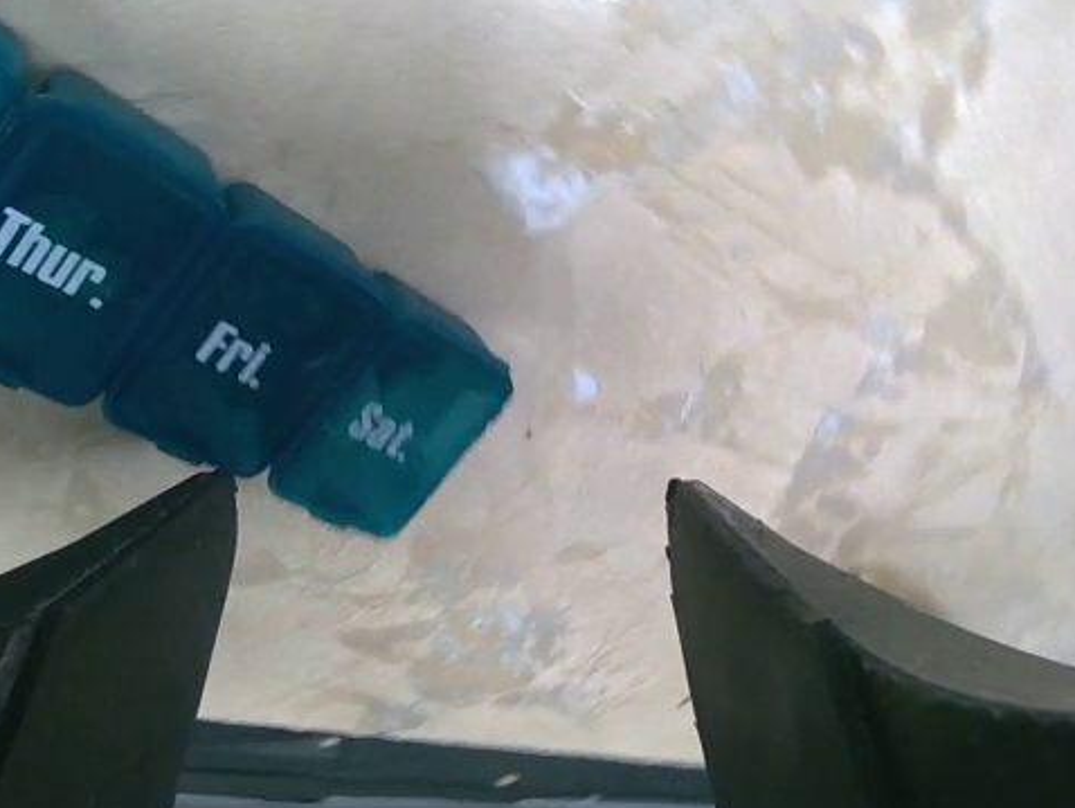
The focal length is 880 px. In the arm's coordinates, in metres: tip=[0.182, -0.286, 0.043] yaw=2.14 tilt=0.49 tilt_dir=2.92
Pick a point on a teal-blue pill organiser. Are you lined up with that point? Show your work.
Teal-blue pill organiser: pixel (133, 295)
Where the gripper would land: (432, 476)
Offset right in the image: about -0.043 m
Offset up in the image: about 0.041 m
Image right, in the arm's axes = (cos(yaw), sin(yaw)) = (cos(2.14), sin(2.14)) = (-0.539, 0.842)
Image up, in the arm's axes = (-sin(yaw), cos(yaw)) = (-0.842, -0.539)
Move = offset right * image right + offset up * image up = -0.043 * (-0.539, 0.842) + 0.041 * (-0.842, -0.539) = (-0.011, -0.058) m
Target = tip + move = (0.182, -0.286) + (-0.011, -0.058) = (0.171, -0.344) m
Distance to move = sqrt((-0.011)^2 + (-0.058)^2) = 0.059 m
Lined up (within 0.02 m)? 0.059 >= 0.02, so no
